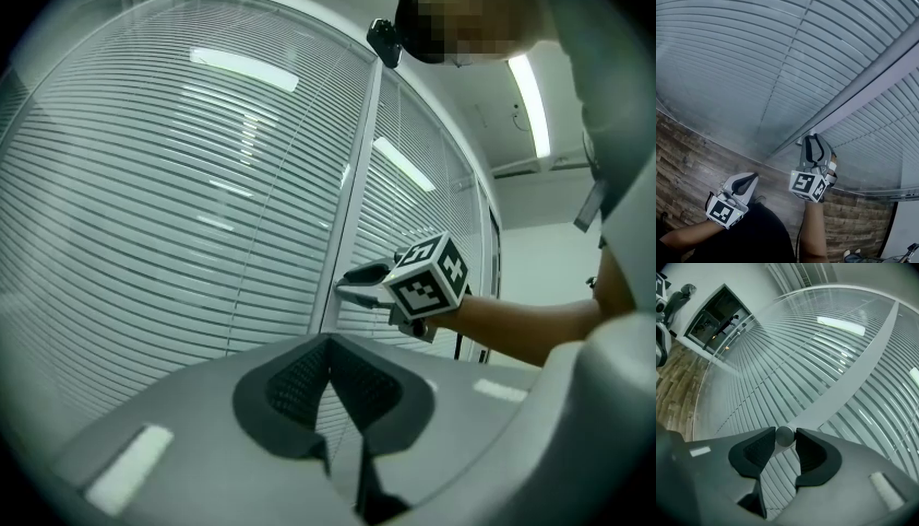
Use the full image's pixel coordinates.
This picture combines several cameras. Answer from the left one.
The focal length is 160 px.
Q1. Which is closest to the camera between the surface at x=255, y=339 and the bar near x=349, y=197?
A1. surface at x=255, y=339

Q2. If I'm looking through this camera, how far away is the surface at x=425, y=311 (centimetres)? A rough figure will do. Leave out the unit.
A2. 17

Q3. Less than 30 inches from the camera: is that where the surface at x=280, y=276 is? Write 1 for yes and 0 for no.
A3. 1

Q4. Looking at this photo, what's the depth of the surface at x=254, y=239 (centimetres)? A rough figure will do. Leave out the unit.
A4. 28

